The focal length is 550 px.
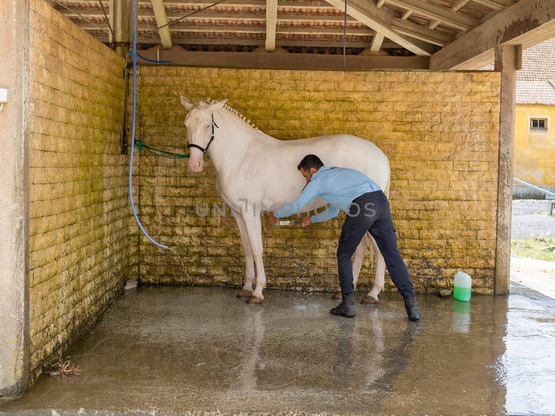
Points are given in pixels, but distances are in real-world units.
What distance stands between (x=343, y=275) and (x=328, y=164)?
1.14 meters

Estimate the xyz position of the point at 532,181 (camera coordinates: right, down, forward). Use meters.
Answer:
(9.55, -0.99, 20.33)

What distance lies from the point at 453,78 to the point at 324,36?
109 inches

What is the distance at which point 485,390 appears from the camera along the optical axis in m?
3.45

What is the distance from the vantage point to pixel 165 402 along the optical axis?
3.19 m

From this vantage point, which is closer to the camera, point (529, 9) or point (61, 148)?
point (61, 148)

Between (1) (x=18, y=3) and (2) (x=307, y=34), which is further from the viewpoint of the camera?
(2) (x=307, y=34)

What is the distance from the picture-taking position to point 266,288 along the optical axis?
20.5 feet

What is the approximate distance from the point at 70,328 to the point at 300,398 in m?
1.96

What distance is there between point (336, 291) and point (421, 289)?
0.99m

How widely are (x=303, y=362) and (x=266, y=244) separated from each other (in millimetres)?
2433

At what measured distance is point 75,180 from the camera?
13.8 feet

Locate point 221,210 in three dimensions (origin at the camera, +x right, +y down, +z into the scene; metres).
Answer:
(-0.63, 0.03, 6.22)

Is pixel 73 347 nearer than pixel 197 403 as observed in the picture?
No

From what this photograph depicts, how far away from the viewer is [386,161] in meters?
5.53

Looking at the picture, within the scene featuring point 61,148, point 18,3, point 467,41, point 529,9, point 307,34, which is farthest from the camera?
point 307,34

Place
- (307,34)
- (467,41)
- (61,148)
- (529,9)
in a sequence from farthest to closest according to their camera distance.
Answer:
(307,34) > (467,41) > (529,9) > (61,148)

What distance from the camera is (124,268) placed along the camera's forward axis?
601 cm

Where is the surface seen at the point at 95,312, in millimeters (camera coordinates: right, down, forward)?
(-1606, 928, 4857)

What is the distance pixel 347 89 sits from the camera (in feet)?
20.1

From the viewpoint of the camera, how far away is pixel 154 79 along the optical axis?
6.12m

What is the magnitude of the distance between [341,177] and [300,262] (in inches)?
68.1

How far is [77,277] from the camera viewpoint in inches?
171
